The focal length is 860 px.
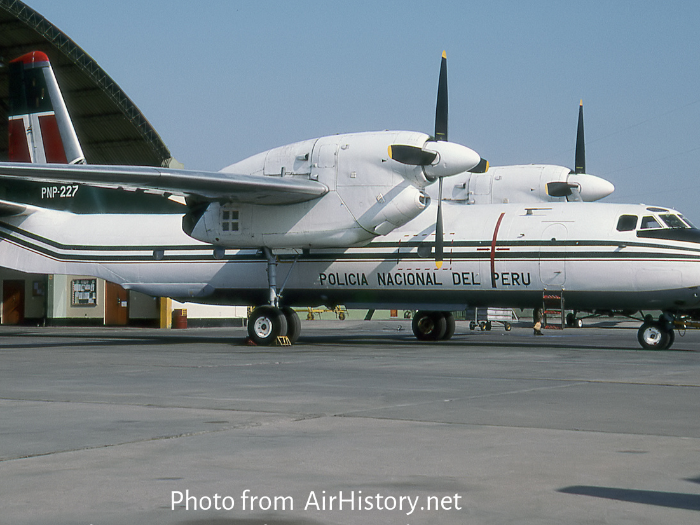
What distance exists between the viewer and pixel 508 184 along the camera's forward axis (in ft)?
81.4

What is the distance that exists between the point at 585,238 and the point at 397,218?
13.8 ft

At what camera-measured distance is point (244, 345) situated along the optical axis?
21327 mm

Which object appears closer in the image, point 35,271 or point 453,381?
point 453,381

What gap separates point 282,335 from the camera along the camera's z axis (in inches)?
822

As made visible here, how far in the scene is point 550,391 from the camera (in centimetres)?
1013

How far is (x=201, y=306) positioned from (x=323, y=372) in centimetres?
2990

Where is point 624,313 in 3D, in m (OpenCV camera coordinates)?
(6.46, 1.19, 20.63)

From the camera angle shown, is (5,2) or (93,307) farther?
(93,307)

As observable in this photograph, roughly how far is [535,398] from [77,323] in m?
35.7

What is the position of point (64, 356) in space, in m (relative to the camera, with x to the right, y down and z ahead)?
(-5.47, 1.81, 16.34)

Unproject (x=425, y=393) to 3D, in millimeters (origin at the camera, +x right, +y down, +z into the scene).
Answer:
(849, 1489, 9847)

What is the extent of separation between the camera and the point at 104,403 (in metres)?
8.73

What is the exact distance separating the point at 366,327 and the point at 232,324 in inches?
301

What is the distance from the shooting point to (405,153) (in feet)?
63.0

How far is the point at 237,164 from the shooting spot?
20962 millimetres

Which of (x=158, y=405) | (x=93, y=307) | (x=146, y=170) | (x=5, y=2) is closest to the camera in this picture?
(x=158, y=405)

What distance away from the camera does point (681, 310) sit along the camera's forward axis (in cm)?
1977

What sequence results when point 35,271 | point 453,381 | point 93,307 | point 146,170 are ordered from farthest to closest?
1. point 93,307
2. point 35,271
3. point 146,170
4. point 453,381

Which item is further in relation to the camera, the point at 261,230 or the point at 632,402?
the point at 261,230

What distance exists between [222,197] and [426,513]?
16498mm

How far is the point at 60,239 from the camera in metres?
24.5

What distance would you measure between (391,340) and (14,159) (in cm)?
1338
